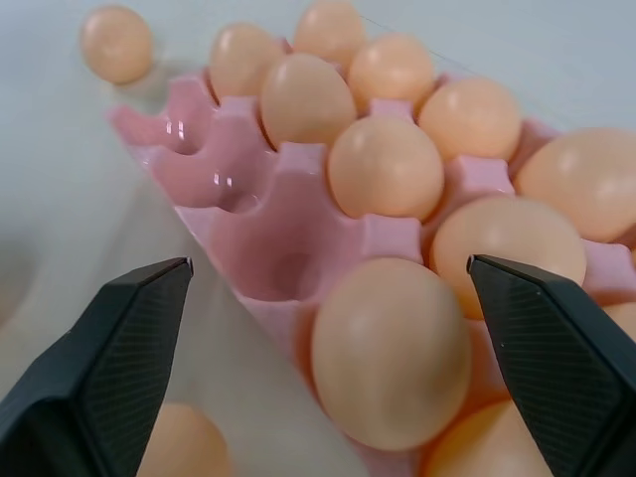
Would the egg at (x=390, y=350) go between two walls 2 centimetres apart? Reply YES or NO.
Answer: NO
